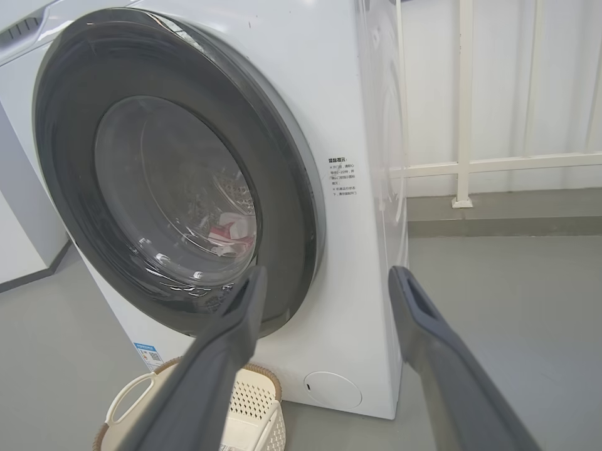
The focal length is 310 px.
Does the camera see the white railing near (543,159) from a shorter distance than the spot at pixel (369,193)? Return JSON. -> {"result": false}
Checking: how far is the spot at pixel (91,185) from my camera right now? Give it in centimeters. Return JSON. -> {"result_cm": 48.7}
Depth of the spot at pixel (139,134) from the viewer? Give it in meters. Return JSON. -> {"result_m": 0.477}
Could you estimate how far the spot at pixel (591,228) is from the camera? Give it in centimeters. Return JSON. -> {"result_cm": 85.1}
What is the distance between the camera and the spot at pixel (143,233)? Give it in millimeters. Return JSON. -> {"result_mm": 530}
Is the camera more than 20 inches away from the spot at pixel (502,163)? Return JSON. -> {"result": true}
